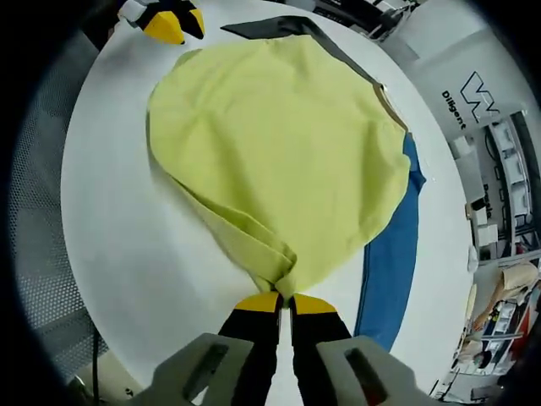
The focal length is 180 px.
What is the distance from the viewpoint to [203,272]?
103 millimetres

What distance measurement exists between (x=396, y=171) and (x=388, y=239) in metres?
0.077

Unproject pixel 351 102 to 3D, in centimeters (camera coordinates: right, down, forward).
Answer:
(9.6, -15.0, 19.8)

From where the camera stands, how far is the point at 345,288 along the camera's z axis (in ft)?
0.467

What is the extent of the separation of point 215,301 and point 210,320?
1.5 centimetres

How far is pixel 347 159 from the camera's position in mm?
170

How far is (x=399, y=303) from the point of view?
0.562 ft

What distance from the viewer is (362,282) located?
152mm

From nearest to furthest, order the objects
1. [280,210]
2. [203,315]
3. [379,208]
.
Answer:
[203,315]
[280,210]
[379,208]

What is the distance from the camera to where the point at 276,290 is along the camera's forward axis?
0.389ft

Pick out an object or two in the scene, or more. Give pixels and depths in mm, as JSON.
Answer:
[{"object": "blue template", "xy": [392, 262], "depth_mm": 174}]

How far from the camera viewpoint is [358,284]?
150 millimetres

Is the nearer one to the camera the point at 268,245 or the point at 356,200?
the point at 268,245

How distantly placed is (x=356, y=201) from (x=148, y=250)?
0.180 meters

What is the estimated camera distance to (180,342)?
0.277ft

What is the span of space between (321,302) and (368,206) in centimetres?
11.4

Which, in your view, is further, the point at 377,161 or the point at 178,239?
the point at 377,161

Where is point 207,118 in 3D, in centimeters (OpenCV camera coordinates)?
(-5.9, -7.5, 12.1)
